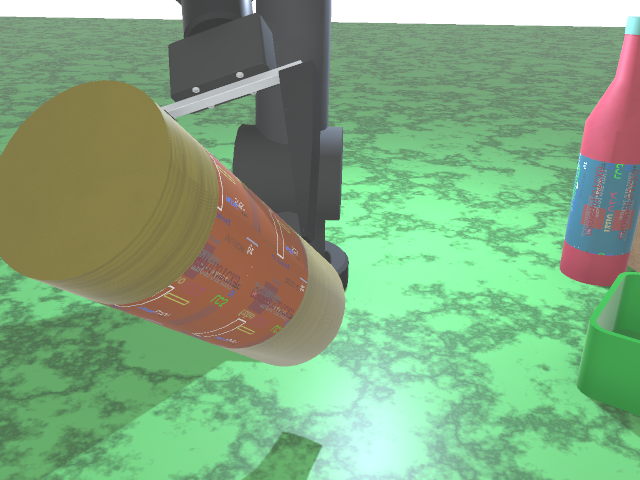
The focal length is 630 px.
Along the viewing direction, how far away is the bottle located at (159, 228)?
9.5 inches
Estimate depth: the spot at (251, 341).
14.4 inches
What's the distance from my viewpoint to the spot at (238, 96)?
17.5 inches
For my depth test, please say which of the spot at (638, 387) and the spot at (35, 185) is the farther object.
the spot at (638, 387)
Can you tell how far the spot at (303, 335) is from the camera?
15.7 inches
